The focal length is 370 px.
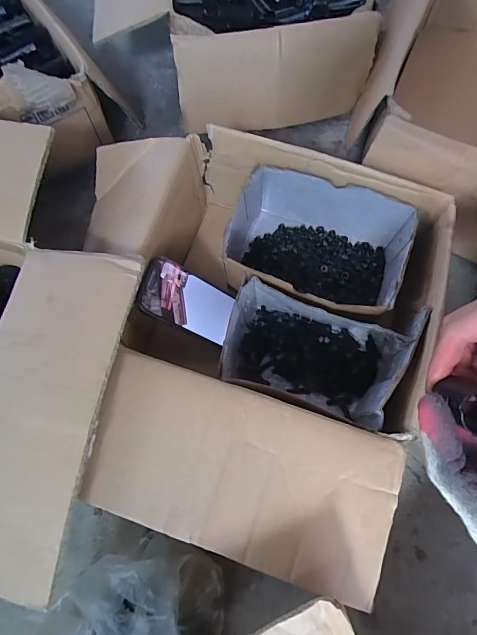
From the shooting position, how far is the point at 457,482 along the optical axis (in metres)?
0.235

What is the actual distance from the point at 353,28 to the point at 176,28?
25.5cm

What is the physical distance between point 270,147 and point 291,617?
46.2cm

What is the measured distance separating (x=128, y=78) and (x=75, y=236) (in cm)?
31.7

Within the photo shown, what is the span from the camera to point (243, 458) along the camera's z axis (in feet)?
1.091

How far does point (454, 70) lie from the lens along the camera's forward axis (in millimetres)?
654

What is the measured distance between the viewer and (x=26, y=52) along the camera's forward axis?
539mm

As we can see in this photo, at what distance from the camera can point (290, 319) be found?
497mm

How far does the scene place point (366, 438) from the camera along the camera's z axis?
0.331m

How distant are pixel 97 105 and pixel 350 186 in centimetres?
38.1

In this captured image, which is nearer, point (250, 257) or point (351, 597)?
point (351, 597)

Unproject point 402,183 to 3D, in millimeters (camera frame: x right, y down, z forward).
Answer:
(194, -159, 442)

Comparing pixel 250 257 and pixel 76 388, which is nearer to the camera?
pixel 76 388

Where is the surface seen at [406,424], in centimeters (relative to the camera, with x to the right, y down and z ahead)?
(15.9, 10.2, 35.3)

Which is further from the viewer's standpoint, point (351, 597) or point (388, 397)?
point (388, 397)

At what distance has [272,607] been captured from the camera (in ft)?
1.357

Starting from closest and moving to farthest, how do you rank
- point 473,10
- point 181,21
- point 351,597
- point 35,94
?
point 351,597
point 35,94
point 181,21
point 473,10

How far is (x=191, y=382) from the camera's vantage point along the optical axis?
0.351 metres

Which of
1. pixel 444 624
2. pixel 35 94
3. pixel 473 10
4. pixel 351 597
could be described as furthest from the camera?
pixel 473 10

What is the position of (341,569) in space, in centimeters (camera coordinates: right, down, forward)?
(8.5, 20.8, 30.8)

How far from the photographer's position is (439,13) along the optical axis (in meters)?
0.626

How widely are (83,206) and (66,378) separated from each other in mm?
355

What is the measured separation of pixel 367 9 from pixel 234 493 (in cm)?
66.0
